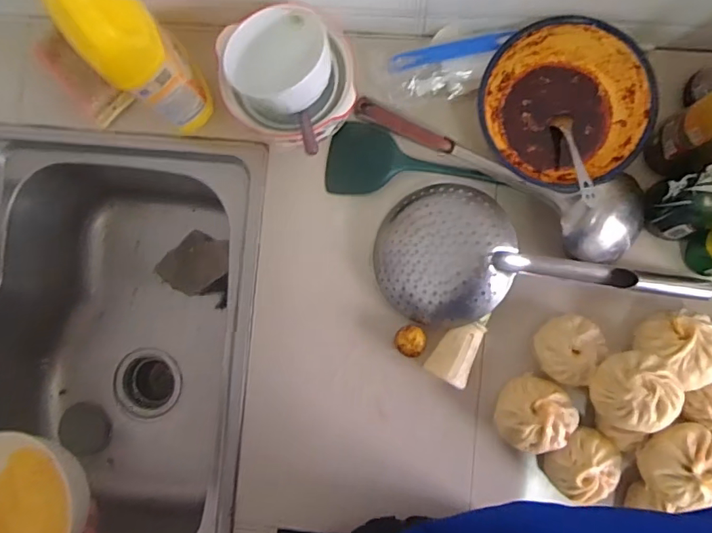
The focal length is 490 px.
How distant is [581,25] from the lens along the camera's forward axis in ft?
1.73

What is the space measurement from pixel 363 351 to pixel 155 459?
49.0 cm

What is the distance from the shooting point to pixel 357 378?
1.935ft

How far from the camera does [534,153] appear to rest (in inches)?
21.72

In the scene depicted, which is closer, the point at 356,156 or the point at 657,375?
the point at 657,375

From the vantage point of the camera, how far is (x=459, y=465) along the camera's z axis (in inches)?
22.46

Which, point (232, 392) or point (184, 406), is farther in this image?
point (184, 406)

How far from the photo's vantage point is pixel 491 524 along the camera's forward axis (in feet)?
1.25

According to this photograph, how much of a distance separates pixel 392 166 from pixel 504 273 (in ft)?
0.58

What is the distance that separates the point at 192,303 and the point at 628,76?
681 mm

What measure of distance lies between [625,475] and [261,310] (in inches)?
18.22

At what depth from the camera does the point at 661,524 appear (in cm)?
30.5

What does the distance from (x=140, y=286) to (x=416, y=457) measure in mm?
519

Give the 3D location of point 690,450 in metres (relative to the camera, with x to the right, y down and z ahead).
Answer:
(0.327, 0.180, 0.473)

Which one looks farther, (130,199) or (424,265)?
(130,199)

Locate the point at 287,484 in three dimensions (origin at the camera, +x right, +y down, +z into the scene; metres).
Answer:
(-0.084, 0.265, 0.591)

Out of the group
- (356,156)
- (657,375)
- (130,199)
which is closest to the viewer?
(657,375)

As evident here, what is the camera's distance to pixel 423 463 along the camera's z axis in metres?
0.58

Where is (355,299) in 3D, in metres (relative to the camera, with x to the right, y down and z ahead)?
(-0.001, 0.040, 0.595)

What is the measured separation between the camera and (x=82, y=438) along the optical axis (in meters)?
0.80

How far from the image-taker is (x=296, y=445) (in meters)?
0.59

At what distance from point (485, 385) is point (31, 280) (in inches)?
25.50

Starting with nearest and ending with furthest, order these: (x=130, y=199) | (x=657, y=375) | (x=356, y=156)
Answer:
(x=657, y=375) → (x=356, y=156) → (x=130, y=199)
